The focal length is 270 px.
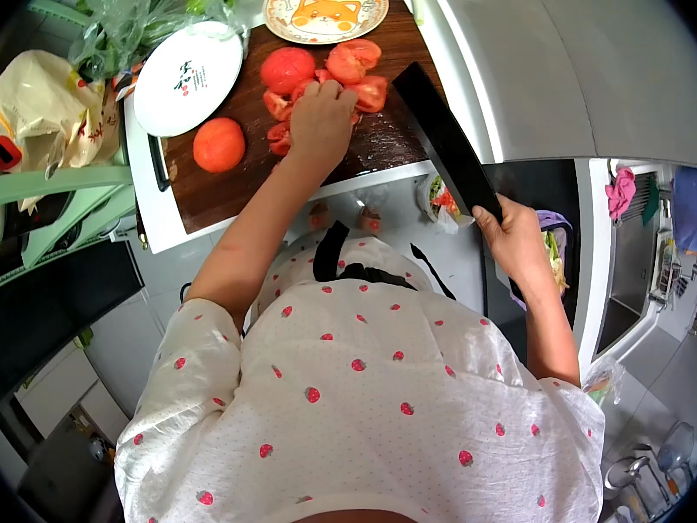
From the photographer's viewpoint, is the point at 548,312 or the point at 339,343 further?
the point at 548,312

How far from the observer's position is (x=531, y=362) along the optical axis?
0.826ft

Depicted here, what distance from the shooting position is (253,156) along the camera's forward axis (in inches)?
13.55

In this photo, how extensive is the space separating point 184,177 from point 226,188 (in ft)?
0.253

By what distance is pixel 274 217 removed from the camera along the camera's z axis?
0.862 ft

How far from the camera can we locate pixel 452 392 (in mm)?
149

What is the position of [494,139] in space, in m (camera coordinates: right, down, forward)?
(0.218, -0.182, 0.328)

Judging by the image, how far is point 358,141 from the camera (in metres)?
0.345

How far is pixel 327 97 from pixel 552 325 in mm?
349

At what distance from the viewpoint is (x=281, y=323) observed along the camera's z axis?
19.3cm

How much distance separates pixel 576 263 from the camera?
0.521 m

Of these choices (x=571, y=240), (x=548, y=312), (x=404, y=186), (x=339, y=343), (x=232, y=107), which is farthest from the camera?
(x=404, y=186)

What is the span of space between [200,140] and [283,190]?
0.153m

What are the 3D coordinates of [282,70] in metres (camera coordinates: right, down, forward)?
(-0.082, -0.238, 0.264)

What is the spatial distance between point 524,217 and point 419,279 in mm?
179

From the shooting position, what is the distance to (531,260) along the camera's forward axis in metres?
0.216

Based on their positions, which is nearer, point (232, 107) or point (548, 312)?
point (548, 312)

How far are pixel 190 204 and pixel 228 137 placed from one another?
0.130m

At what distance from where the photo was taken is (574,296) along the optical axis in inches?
21.30

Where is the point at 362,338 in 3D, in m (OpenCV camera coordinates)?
(0.010, 0.056, 0.191)

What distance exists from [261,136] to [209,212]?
0.447ft

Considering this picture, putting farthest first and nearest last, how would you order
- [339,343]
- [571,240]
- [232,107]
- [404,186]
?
[404,186], [571,240], [232,107], [339,343]
